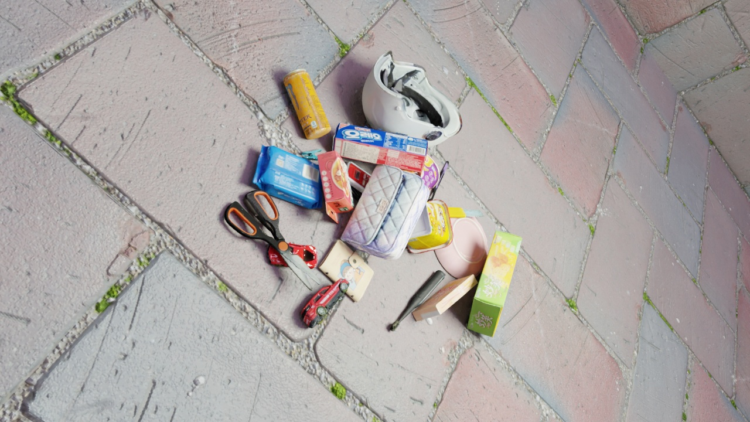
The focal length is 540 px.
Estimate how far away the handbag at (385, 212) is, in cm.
114.3
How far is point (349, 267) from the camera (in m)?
1.123
